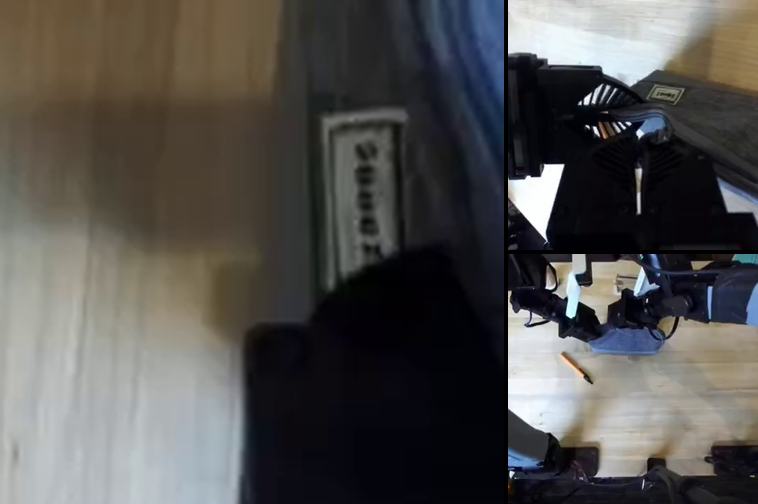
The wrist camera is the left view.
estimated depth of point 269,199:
10.4 inches.
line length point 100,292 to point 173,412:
1.3 inches.
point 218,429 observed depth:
10.4 inches.
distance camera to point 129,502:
10.4 inches.
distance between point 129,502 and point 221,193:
2.9 inches.
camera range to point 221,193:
10.4 inches.
